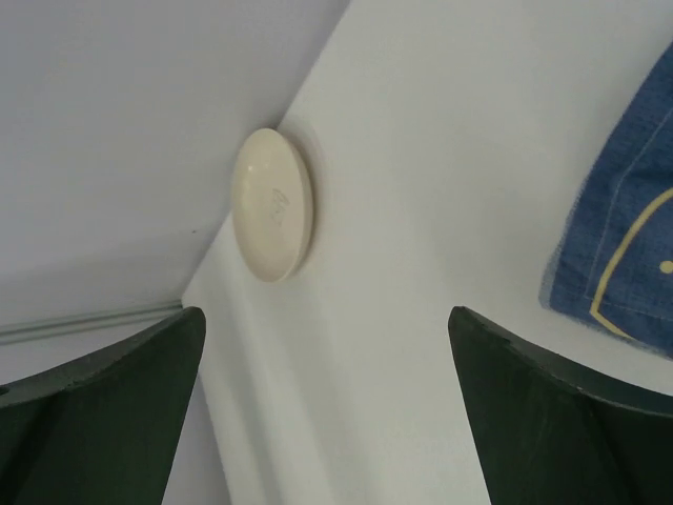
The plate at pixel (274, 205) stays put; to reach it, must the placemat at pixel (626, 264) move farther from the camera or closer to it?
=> Farther
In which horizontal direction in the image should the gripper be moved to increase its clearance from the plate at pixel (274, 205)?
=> Right
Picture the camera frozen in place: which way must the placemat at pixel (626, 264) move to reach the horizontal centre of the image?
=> Left
